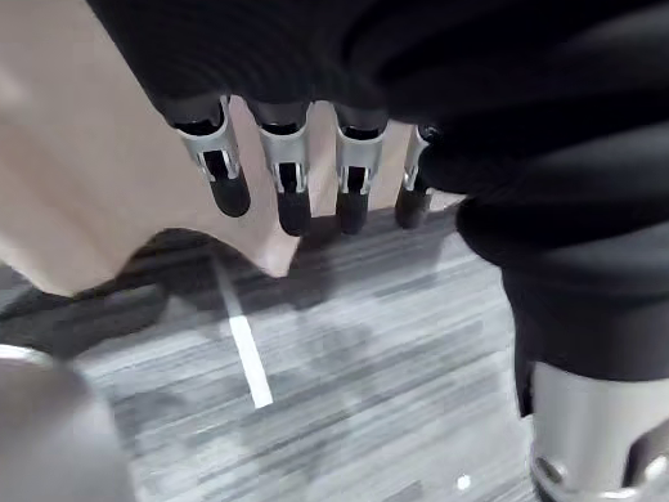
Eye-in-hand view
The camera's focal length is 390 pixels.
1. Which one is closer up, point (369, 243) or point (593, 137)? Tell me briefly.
For point (369, 243) versus point (593, 137), closer to the camera is point (593, 137).
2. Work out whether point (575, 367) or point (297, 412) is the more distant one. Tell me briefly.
Between point (297, 412) and point (575, 367), the one that lies farther from the camera is point (297, 412).
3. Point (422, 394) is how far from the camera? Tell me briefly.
The depth of point (422, 394) is 70.3 cm.
